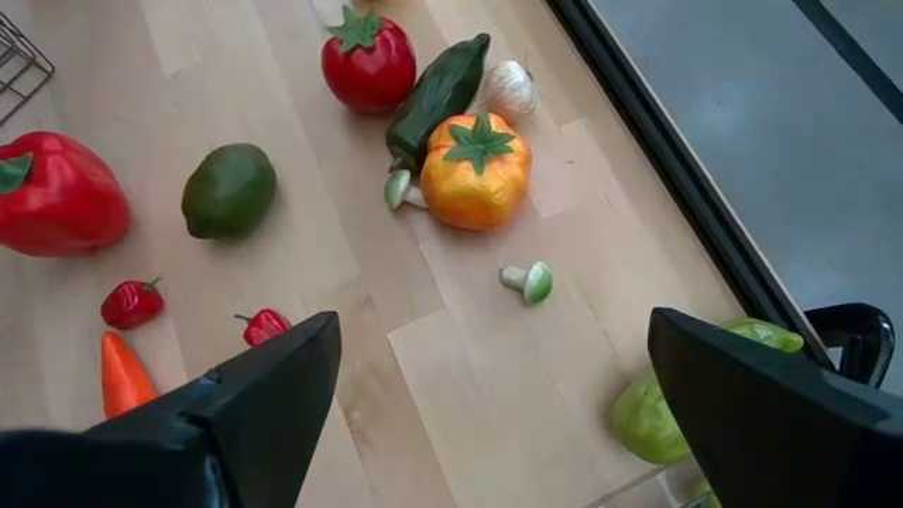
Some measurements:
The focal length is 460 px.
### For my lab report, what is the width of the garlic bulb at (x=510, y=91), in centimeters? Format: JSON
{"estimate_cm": 3.8}

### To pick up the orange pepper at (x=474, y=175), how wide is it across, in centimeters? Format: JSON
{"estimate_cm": 7.0}

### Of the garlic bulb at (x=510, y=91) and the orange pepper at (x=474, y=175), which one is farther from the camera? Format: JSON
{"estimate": "garlic bulb"}

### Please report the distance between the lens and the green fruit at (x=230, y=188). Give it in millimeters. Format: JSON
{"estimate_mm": 320}

